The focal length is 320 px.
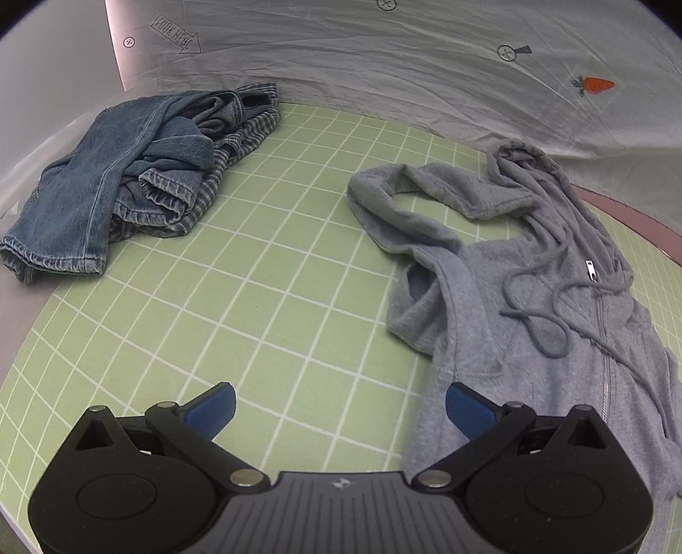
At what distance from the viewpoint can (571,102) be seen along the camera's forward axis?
0.298m

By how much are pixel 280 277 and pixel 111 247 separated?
0.203 m

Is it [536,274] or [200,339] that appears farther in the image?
[536,274]

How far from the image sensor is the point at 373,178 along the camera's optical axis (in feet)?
0.944

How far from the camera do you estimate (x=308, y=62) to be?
41.5cm

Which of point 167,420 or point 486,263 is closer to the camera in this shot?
point 167,420

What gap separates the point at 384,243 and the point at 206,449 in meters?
0.247

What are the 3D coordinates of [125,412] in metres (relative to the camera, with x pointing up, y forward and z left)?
(-0.078, 0.196, 0.165)

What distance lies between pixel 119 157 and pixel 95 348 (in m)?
0.218

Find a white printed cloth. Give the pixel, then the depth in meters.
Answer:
(384,71), 0.397 meters

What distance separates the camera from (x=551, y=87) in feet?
0.976

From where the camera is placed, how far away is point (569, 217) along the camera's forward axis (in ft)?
1.088

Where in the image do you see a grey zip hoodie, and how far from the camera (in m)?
(532, 306), 0.256 m

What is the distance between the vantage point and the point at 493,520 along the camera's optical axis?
0.044 m

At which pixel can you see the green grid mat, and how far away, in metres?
(264, 263), 0.275 metres

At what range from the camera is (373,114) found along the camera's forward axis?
0.442 m

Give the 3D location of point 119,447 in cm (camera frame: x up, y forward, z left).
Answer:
(-3.5, 6.1, 5.6)

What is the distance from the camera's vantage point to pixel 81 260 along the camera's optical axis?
238mm

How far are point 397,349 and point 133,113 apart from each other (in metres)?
0.463
